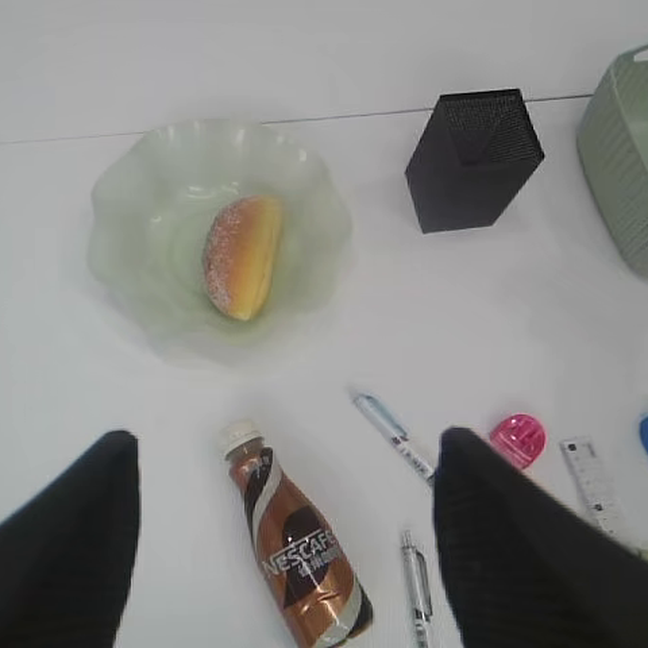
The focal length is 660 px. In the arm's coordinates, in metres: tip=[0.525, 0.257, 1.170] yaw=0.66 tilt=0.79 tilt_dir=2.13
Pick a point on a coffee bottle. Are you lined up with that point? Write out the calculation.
Coffee bottle: at (294, 554)
Where the gripper would land if lowered straight down: (220, 569)
Offset right in the picture ≈ 0.049 m
Offset up in the picture ≈ 0.009 m
Picture right, in the arm's axes = (cos(yaw), sin(yaw)) = (cos(0.66), sin(0.66)) = (0.790, 0.613)
Picture up, in the arm's axes = (-sin(yaw), cos(yaw)) = (-0.613, 0.790)
Move = offset right · picture right + offset up · picture up = 0.049 · (0.790, 0.613) + 0.009 · (-0.613, 0.790) = (0.033, 0.037) m
New position = tip + move = (0.525, 0.257) + (0.033, 0.037) = (0.558, 0.294) m
Distance to move = √(0.033² + 0.037²) = 0.050 m
Lined up (within 0.02 m)? 0.050 ≥ 0.02, so no
